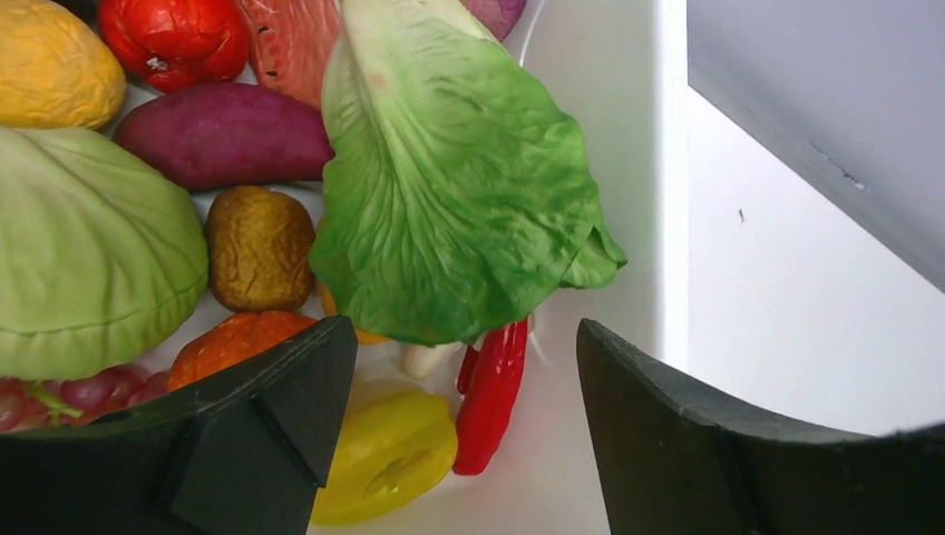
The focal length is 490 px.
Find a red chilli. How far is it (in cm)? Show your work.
Location: (494, 385)
Opposite edges: (457, 386), (513, 403)
Span in the image = √((513 - 457)² + (403 - 386)²) = 59 px
Actual span ≈ 3.5 cm
Depth = focal length · actual span / span in the image = 490 · 3.5 / 59 = 29.1 cm
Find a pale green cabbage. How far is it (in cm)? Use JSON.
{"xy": [103, 244], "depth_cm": 16.8}
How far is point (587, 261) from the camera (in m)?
0.191
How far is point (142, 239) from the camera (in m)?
0.179
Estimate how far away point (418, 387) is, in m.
0.289
